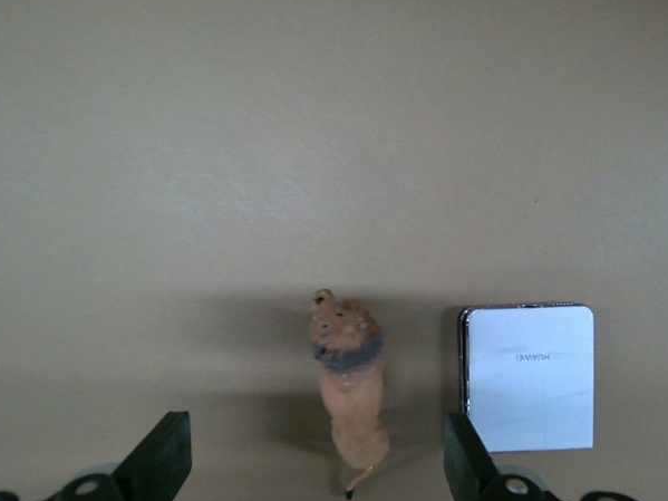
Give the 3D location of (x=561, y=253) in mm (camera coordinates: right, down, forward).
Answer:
(139, 2, 259)

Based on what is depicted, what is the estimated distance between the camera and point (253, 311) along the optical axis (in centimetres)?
25.1

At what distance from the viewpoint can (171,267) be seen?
24.8 cm

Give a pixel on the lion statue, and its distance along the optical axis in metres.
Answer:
[348,382], 0.196 metres

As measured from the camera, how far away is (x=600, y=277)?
260mm

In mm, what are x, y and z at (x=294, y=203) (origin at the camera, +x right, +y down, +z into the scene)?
(-22, -27, 251)

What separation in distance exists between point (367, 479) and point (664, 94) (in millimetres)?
296

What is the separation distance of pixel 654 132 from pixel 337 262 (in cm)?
21.1

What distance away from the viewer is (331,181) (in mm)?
252

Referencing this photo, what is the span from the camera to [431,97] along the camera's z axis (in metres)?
0.253

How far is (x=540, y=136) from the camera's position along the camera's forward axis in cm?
25.7

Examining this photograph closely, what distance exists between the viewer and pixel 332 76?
251mm

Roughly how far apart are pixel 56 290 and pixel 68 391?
5.8 centimetres

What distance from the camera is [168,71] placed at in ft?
0.809

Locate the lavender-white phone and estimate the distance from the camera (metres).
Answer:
(531,377), 0.249 metres

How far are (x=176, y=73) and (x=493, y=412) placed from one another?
0.267m
